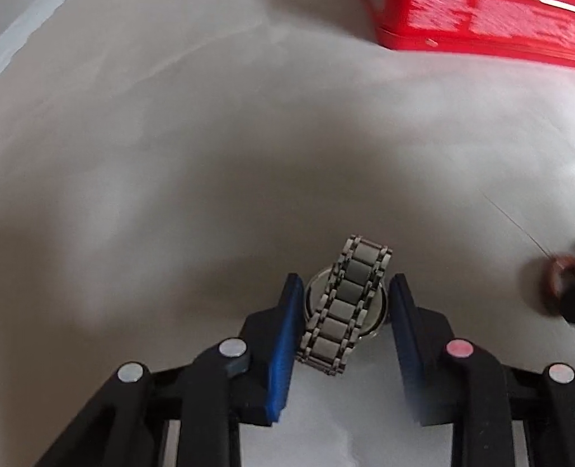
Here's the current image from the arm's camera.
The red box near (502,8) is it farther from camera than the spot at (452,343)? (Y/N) Y.
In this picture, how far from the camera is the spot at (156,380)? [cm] Roughly 8.0cm.
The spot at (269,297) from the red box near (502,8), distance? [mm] Roughly 218mm.
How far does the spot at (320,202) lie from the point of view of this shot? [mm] Roughly 149mm.
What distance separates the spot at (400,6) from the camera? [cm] Roughly 16.7cm.
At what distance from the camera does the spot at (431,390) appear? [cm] Roughly 6.9cm.
